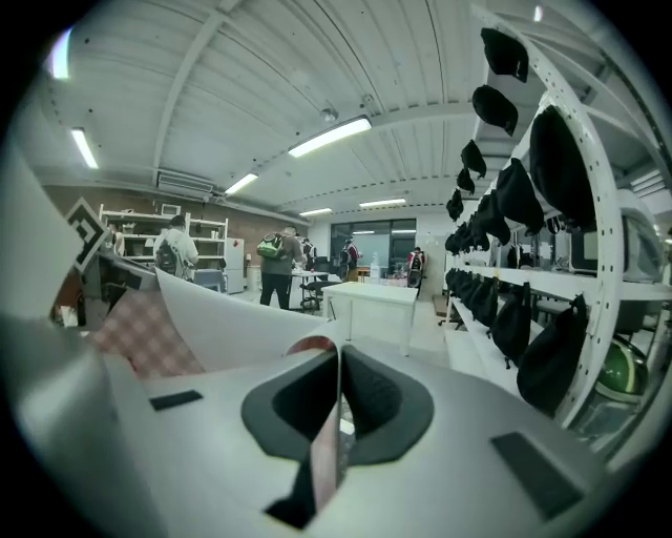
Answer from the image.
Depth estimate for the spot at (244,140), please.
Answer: 173.4 cm
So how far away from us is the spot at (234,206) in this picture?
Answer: 365.0 cm
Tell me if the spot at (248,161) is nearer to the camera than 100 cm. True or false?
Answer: False
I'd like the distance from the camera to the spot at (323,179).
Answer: 312.4 cm
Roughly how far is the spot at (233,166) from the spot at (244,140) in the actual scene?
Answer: 84.7 cm
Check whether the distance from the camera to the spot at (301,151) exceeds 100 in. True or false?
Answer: False
